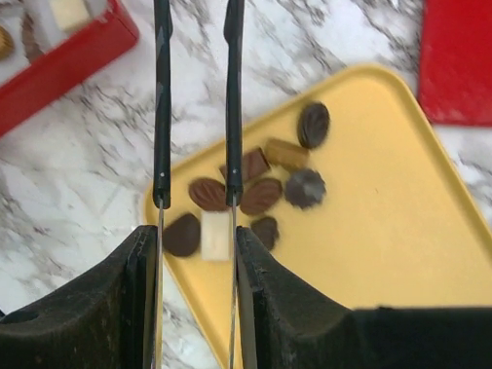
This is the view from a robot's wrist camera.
[request] If pixel rows were numbered from the bottom of the photo upward, which of the brown chocolate at (262, 194) or the cream-white square chocolate at (67, 4) would sit on a higher-numbered row?
[reply] The cream-white square chocolate
[request] Between the red box at (104, 40) and the image centre, which has the larger pixel x-coordinate, the object or the centre?
[reply] The centre
[request] Scanning the photo from top to bottom, which of the cream-white square chocolate at (67, 4) or the dark oval chocolate at (314, 120) would you reach first?
[reply] The cream-white square chocolate
[request] After rotating the picture half a turn, is the cream-white square chocolate at (67, 4) on the right or left of the brown chocolate at (262, 194)?
[reply] Right
[request] Tallying items from right to left across the image, does the brown chocolate at (262, 194) get tallied before the cream-white square chocolate at (67, 4)?
[reply] Yes
[request] Which side should I shove the red box at (104, 40) from, right or left, so it slides out of the frame across the more distant side edge?
[reply] Left
